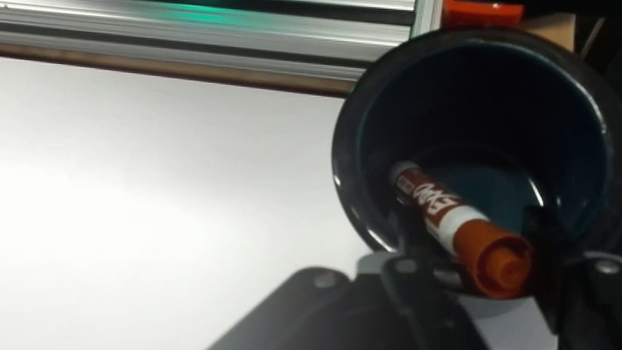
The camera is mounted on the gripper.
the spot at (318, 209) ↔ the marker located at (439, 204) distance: 0.105 m.
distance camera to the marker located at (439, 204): 0.187 m.
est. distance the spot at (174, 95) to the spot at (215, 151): 0.045 m.
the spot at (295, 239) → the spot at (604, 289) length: 0.184 m.
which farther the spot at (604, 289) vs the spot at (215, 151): The spot at (215, 151).
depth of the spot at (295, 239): 0.280 m.
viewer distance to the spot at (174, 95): 0.323 m.
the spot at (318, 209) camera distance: 0.284 m.
